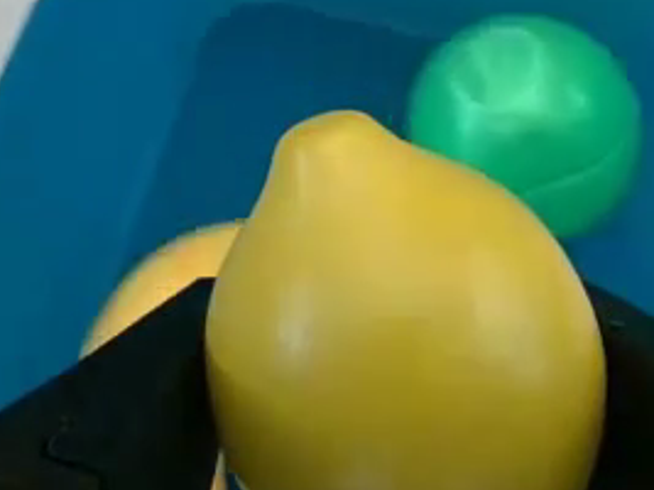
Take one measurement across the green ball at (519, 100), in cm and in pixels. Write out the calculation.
Actual size ≈ 4.8 cm
Opposite edges: (440, 49), (633, 174)
Size in the image = √((633 - 440)² + (174 - 49)²) = 230 px
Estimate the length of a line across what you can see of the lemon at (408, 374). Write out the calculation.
Actual size ≈ 4.2 cm
Opposite edges: (219, 279), (591, 466)
Size in the image = √((591 - 219)² + (466 - 279)²) = 416 px
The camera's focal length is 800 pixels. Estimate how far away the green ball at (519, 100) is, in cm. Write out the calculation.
Distance from the camera = focal length × actual size / size in the image = 800 × 4.8 / 230 = 16.7 cm
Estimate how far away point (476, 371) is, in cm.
7.0
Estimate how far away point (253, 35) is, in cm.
21.4
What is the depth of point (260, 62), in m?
0.21
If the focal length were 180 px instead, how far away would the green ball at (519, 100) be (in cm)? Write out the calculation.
Distance from the camera = focal length × actual size / size in the image = 180 × 4.8 / 230 = 3.8 cm
